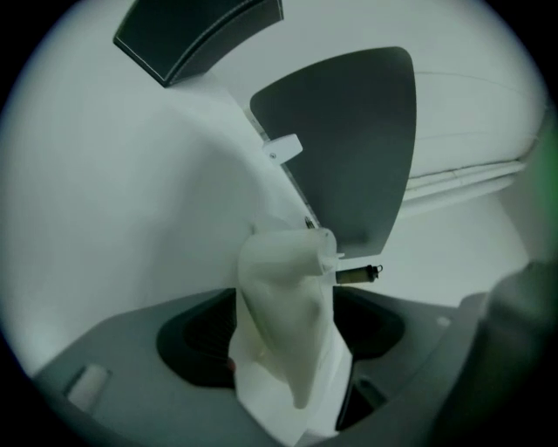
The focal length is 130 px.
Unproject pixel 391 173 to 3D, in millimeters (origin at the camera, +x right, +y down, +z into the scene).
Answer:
(210, -96, 200)

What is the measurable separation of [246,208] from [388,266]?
34.67 inches

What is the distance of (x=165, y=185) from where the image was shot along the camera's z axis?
6.3 cm

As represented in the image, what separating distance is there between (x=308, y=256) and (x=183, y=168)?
0.100 meters

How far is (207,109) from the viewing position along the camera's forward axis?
0.318 feet

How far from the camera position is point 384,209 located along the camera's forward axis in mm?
295

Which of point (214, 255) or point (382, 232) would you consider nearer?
point (214, 255)

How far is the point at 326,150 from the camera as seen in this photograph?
0.186 meters

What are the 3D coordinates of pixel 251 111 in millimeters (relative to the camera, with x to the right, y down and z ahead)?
(-39, -147, 140)

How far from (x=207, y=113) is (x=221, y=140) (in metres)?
0.033

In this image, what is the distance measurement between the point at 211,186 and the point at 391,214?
423 millimetres

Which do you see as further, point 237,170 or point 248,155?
point 248,155

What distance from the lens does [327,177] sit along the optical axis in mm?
235

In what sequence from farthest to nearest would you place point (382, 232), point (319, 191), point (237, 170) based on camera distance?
point (382, 232)
point (319, 191)
point (237, 170)

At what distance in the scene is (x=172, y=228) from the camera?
2.51 inches

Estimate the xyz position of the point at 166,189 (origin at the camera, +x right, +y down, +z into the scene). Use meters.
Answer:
(-0.069, -0.021, 0.063)

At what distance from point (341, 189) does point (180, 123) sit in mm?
277

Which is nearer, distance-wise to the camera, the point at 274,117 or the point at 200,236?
the point at 200,236

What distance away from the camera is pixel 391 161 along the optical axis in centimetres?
17.9

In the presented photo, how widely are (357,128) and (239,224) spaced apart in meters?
0.202

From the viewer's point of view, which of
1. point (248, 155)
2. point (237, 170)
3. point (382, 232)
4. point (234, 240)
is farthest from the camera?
point (382, 232)

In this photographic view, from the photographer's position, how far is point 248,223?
0.129m

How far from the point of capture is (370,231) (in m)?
0.399
